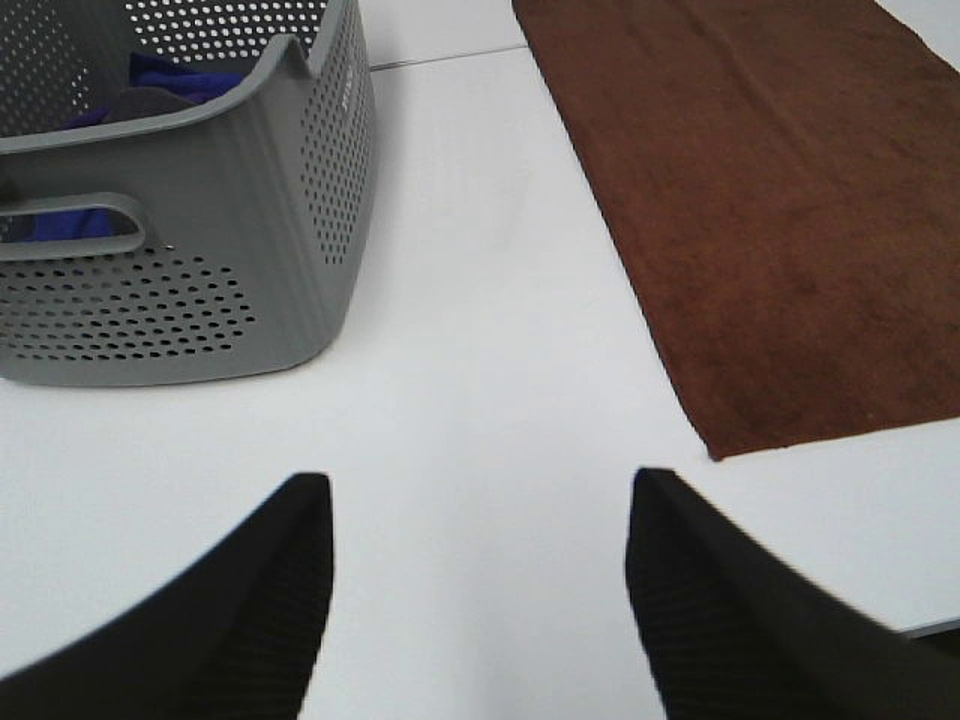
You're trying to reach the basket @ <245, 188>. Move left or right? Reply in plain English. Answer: Aligning the TCP with the basket @ <245, 188> requires a shift to the left.
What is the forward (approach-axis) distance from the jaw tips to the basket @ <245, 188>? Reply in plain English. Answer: The forward offset of the basket @ <245, 188> from the gripper's fingertips along the gripper's pointing direction is 257 mm.
